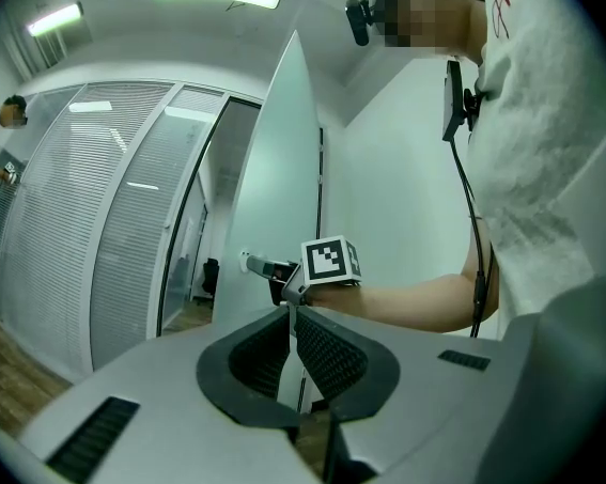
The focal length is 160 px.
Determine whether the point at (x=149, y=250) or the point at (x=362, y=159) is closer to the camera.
The point at (x=149, y=250).
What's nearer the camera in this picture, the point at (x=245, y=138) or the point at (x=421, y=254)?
The point at (x=421, y=254).
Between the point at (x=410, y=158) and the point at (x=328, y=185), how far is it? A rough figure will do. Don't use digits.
Fifty-eight centimetres.
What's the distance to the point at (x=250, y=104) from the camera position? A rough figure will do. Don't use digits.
Ninety-nine centimetres.
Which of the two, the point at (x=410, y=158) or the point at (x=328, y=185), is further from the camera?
The point at (x=328, y=185).
